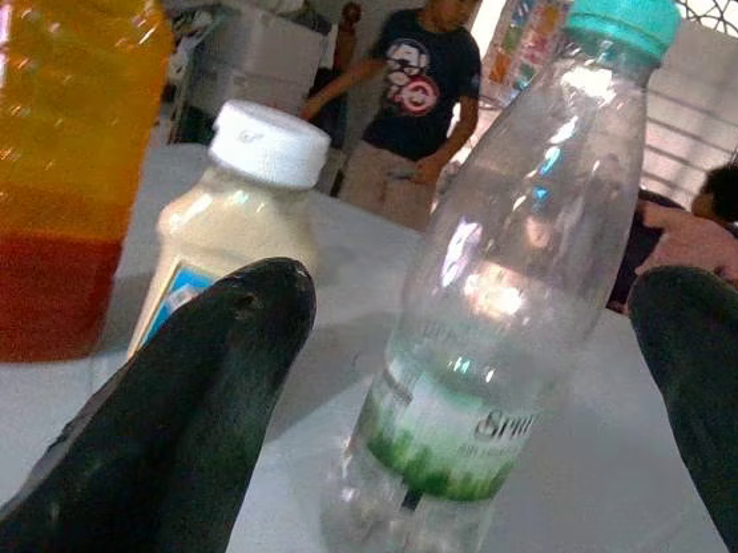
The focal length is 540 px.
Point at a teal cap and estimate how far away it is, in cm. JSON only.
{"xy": [618, 9], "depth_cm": 13.9}
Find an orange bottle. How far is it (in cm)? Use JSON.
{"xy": [84, 27], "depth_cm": 18.8}
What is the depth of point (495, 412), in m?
0.15
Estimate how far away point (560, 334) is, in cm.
15.1
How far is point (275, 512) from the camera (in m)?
0.20
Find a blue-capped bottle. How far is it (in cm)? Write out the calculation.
Pixel: (512, 273)
Edges: (420, 249), (590, 327)
Size in pixels = sqrt((590 - 420)^2 + (327 - 249)^2) = 187 px
Actual size: about 5.5 cm
Distance from the camera = focal length * actual size / size in pixels = 540 * 5.5 / 187 = 15.9 cm
